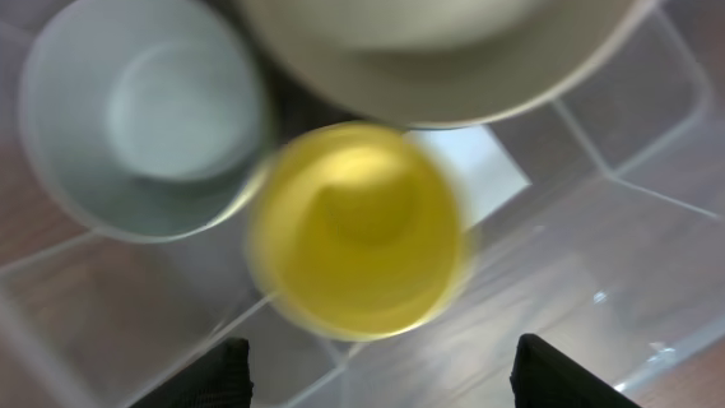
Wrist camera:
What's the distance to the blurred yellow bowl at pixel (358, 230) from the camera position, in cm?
22.3 cm
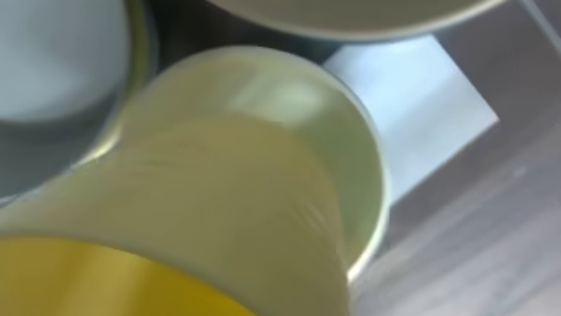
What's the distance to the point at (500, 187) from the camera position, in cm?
25.0 cm
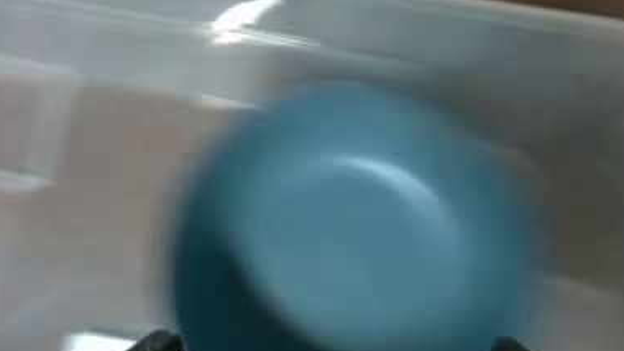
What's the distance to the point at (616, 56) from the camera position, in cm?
31.6 cm
